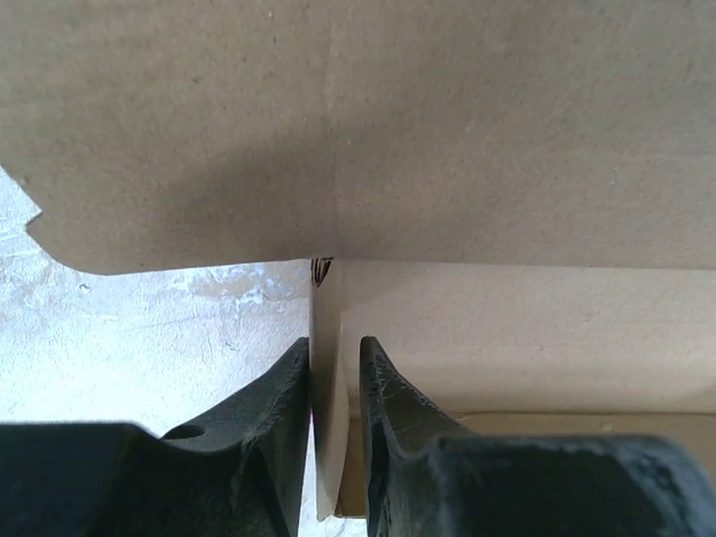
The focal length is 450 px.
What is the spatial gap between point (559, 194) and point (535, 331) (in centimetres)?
8.6

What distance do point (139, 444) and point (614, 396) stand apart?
191mm

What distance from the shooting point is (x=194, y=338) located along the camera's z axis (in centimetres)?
16.6

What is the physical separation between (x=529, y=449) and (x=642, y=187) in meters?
0.085

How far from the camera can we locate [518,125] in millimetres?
84

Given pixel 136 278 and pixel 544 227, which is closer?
pixel 544 227

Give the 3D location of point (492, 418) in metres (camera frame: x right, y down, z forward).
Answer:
(0.054, 0.061, 0.179)

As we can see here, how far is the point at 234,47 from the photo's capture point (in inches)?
2.87

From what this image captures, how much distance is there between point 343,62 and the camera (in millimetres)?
75

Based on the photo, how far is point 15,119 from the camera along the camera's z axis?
0.076 metres

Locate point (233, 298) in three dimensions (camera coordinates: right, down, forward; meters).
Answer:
(-0.045, 0.011, 0.160)

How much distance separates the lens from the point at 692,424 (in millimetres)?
179

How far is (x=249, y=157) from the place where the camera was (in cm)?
8.2

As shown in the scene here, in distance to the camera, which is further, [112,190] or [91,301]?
[91,301]

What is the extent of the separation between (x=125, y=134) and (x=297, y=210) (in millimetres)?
33

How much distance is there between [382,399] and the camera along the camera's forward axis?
0.092 metres

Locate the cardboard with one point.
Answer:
(505, 108)

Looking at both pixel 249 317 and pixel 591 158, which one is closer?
pixel 591 158
